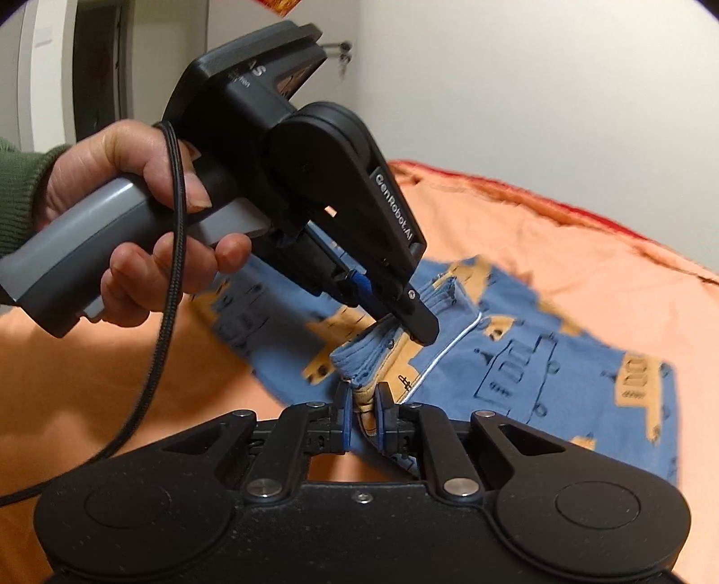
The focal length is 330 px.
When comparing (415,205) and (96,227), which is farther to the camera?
(415,205)

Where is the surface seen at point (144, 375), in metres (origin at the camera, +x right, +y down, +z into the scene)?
(-0.154, 0.049, 0.193)

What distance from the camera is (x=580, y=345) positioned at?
22.3 cm

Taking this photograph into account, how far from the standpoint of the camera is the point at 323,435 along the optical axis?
0.294 feet

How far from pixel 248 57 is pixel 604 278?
406mm

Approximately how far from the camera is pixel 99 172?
0.107 m

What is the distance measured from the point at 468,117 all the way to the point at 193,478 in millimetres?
1572

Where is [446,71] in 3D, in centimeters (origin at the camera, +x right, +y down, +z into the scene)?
(35.7, -104.8, 120.1)

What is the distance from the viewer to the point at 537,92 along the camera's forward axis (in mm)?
1053

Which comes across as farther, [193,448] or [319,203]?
[319,203]

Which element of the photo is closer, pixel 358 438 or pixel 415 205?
pixel 358 438

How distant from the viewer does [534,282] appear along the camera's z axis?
1.002ft

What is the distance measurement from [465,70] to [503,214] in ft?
3.769

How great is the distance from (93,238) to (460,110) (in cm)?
153.5

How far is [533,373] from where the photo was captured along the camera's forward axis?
202 millimetres

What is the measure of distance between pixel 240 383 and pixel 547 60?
1.541 m

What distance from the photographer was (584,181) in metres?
1.135

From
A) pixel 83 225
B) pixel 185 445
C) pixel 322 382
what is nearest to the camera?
pixel 185 445

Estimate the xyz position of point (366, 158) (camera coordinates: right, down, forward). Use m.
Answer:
(0.000, -0.059, 0.125)

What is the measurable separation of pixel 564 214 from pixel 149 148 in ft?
1.829

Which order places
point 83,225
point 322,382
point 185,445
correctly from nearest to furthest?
point 185,445, point 83,225, point 322,382

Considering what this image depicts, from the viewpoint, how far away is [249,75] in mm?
114

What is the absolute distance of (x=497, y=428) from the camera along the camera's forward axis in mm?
80
